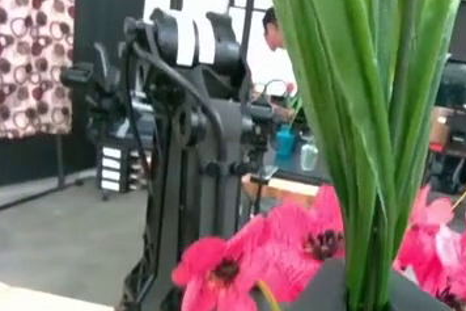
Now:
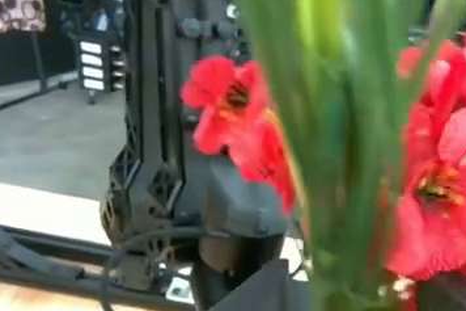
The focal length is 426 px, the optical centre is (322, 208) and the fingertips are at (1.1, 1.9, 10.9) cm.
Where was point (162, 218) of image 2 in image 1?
out of view
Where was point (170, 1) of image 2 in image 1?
[196, 147]
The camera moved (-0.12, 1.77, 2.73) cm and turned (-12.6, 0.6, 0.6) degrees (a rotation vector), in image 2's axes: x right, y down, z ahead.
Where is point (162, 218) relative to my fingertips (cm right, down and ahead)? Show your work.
In image 1: out of view, so can't triangulate
Estimated depth ≈ 31.6 cm
Right of the camera = (x - centre x) · depth / focal length = (162 - 322) · 31.6 / 426 = -11.9 cm
Down from the camera = (y - centre y) · depth / focal length = (218 - 208) · 31.6 / 426 = 0.7 cm
Offset = (right, down, depth) - fingertips = (-11.9, 0.7, 31.6) - (1.1, 1.9, 10.9) = (-13.0, -1.2, 20.7) cm
Between the fingers? no
